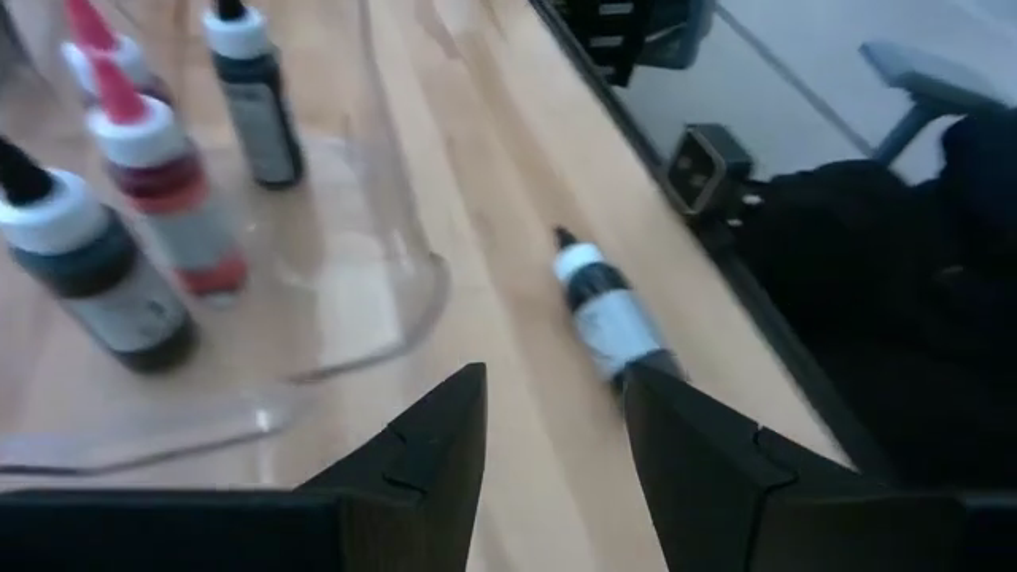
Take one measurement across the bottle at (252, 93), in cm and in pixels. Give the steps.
Real span ≈ 2.9 cm
Endpoints: (227, 100), (283, 86)
Apparent span = √((283 - 227)² + (100 - 86)²) = 58 px
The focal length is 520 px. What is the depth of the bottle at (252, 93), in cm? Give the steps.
Depth = focal length × real span / apparent span = 520 × 2.9 / 58 = 26.0 cm
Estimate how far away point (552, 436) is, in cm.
24.6
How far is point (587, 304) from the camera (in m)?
0.263
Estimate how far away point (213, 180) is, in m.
0.320
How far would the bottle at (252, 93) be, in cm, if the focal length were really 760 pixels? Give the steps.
Depth = focal length × real span / apparent span = 760 × 2.9 / 58 = 38.0 cm
